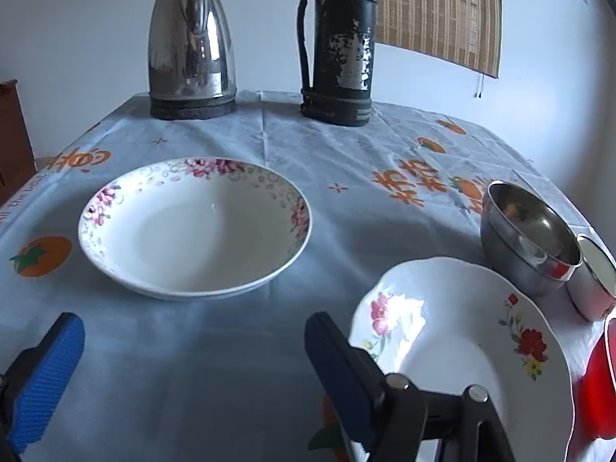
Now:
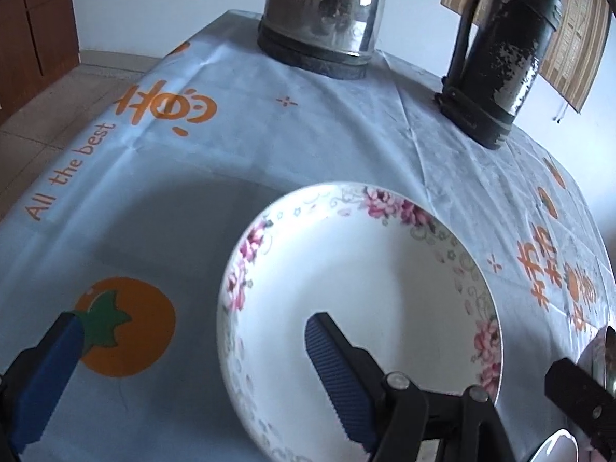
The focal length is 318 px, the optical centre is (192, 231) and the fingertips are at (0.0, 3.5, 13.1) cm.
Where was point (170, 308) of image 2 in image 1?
[69, 243]
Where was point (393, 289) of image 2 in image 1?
[218, 212]
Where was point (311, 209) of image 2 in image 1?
[149, 180]
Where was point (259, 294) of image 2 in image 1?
[114, 223]
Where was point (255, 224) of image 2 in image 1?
[107, 186]
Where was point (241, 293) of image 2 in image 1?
[100, 218]
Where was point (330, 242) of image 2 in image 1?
[165, 196]
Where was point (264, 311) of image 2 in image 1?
[117, 231]
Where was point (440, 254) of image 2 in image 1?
[254, 182]
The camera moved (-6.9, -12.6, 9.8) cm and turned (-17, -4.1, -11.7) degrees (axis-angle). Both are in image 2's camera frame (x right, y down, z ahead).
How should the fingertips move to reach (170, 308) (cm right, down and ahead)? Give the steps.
In image 1: (69, 243)
Lens distortion: small
Without the rotation = (69, 243) rotated by (17, 4.1, 11.7) degrees = (100, 124)
Disparity in y = 124 - 308 = -184 px
Pixels from centre = 124 - 231 = -107 px
Depth = (focal length * move down - pixels from centre * move ahead) / disparity = (318 * (-12.6) - (-107) * 9.8) / (-184) = (-4006.8 - (-1048.6)) / (-184) = -2958.2 / (-184) = 16.1 cm
Right of the camera = (x - centre x) * depth / focal length = (170 - 192) * 16.1 / 318 = -1.1 cm
Down from the camera = (y - centre y) * depth / focal length = (308 - 231) * 16.1 / 318 = 3.9 cm
From the fingertips = (right, down, depth) - fingertips = (-1.1, 3.9, 16.1) - (0.0, 3.5, 13.1) = (-1.1, 0.4, 3.0) cm
Would the fingertips close on that exact spot? no
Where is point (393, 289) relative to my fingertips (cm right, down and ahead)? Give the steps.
In image 1: (218, 212)
Lens distortion: large, but it mostly cancels out here
Without the rotation = (218, 212) rotated by (17, 4.1, 11.7) degrees = (257, 121)
Disparity in y = 121 - 289 = -168 px
Pixels from centre = 121 - 231 = -110 px
Depth = (focal length * move down - pixels from centre * move ahead) / disparity = (318 * (-12.6) - (-110) * 9.8) / (-168) = (-4006.8 - (-1078)) / (-168) = -2928.8 / (-168) = 17.4 cm
Right of the camera ~ 13.1 cm
Down from the camera ~ 3.8 cm
From the fingertips = (right, down, depth) - fingertips = (13.1, 3.8, 17.4) - (0.0, 3.5, 13.1) = (13.1, 0.3, 4.3) cm
Would the fingertips close on that exact spot? no
